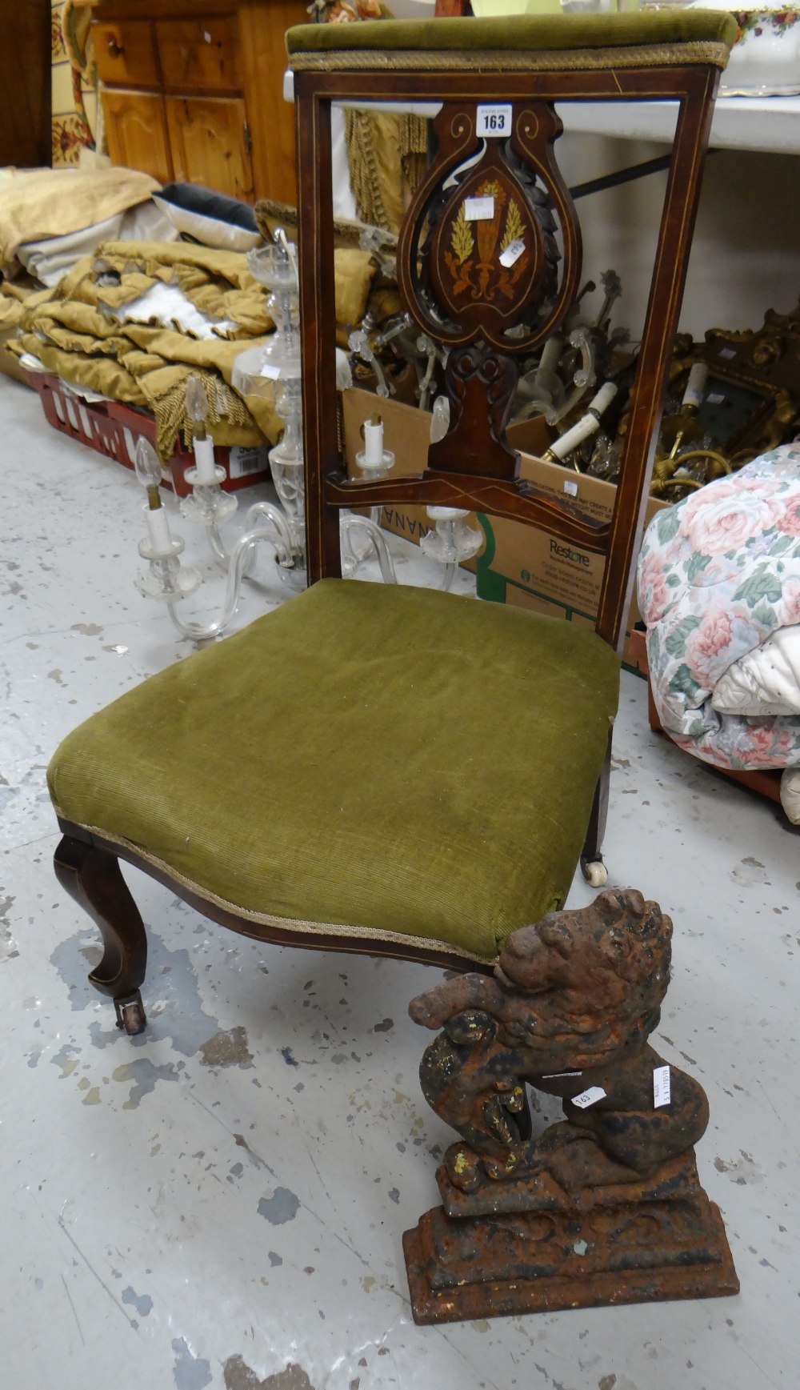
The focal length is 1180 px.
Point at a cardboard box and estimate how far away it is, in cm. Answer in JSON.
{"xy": [506, 539], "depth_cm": 175.4}
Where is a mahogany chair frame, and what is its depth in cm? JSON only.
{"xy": [445, 473], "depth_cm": 110.0}
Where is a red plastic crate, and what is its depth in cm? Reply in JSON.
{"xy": [128, 430], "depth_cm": 227.4}
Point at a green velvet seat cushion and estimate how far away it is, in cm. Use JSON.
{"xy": [362, 763], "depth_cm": 91.6}
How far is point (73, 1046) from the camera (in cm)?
114.4
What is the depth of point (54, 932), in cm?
126.5
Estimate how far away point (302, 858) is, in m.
0.851
